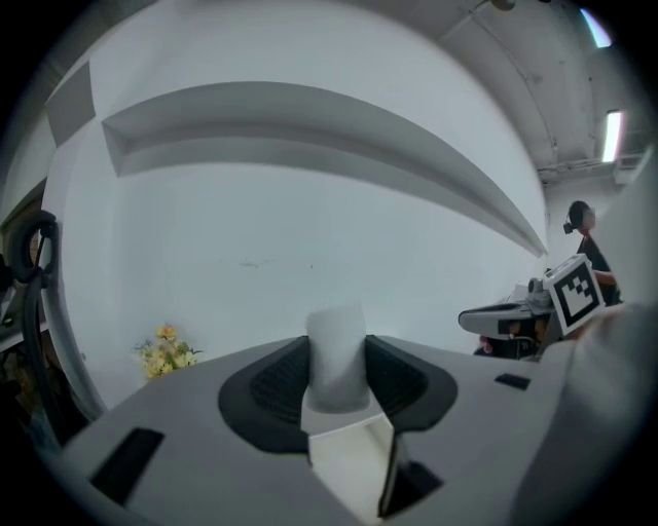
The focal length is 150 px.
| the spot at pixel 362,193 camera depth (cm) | 46.8 |
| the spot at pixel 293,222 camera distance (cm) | 41.9 |
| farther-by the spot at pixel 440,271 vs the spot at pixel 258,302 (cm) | 18.3 |
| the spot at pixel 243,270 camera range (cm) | 39.1 |
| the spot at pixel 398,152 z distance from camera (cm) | 48.1 |
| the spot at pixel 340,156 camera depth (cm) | 43.9 |
